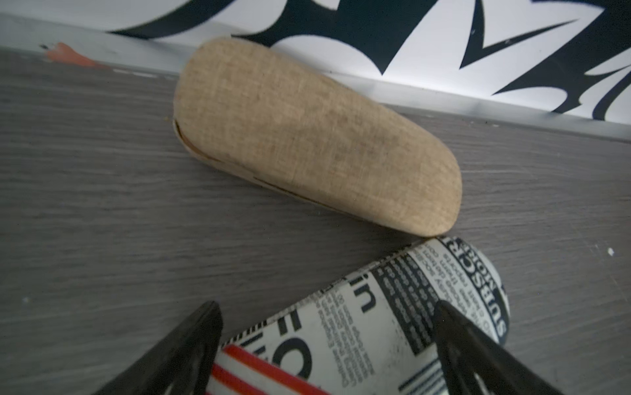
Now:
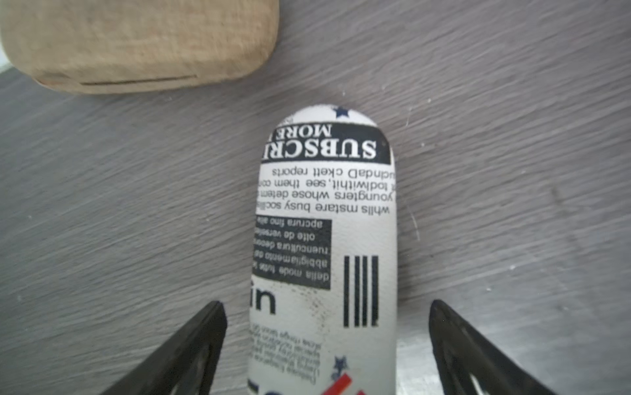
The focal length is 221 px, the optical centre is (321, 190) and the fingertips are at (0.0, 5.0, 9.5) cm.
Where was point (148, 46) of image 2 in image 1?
[381, 204]
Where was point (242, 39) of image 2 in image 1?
[445, 227]
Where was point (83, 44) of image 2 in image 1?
[318, 172]
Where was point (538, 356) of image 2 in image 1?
out of view
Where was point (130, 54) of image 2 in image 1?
[360, 202]
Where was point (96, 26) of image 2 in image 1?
[340, 165]
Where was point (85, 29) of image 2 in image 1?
[328, 161]
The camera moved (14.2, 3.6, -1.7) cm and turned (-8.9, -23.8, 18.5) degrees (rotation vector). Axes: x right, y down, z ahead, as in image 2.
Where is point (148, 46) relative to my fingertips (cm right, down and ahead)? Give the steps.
Same point in image 1: (381, 204)
Lens distortion: small
Without the rotation = (381, 204) rotated by (8.9, 23.8, -18.5) degrees = (495, 127)
Disparity in x = 495 − 148 = 347 px
Pixels from centre = 495 − 321 = 174 px
Depth = (focal length × move right − pixels from centre × move ahead) ÷ disparity = (221 × 14.2 − 174 × (-1.7)) ÷ 347 = (3138.2 − (-295.8)) ÷ 347 = 3434 ÷ 347 = 9.9 cm
Right of the camera ≈ -7.8 cm
Down from the camera ≈ -6.0 cm
Offset = (right, down, depth) − fingertips = (-7.8, -6.0, 9.9) − (0.0, 5.0, 9.5) = (-7.8, -11.0, 0.4) cm
If I closed now, would that point be between the fingertips? no
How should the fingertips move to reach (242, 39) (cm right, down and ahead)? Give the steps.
Same point in image 1: (445, 227)
Lens distortion: small
Without the rotation = (445, 227) rotated by (8.9, 23.8, -18.5) degrees = (616, 122)
Disparity in x = 616 − 242 = 374 px
Pixels from centre = 616 − 321 = 295 px
Depth = (focal length × move right − pixels from centre × move ahead) ÷ disparity = (221 × 14.2 − 295 × (-1.7)) ÷ 374 = (3138.2 − (-501.5)) ÷ 374 = 3639.7 ÷ 374 = 9.7 cm
Right of the camera ≈ -3.5 cm
Down from the camera ≈ -6.2 cm
Offset = (right, down, depth) − fingertips = (-3.5, -6.2, 9.7) − (0.0, 5.0, 9.5) = (-3.5, -11.2, 0.2) cm
If I closed now, would that point be between the fingertips? no
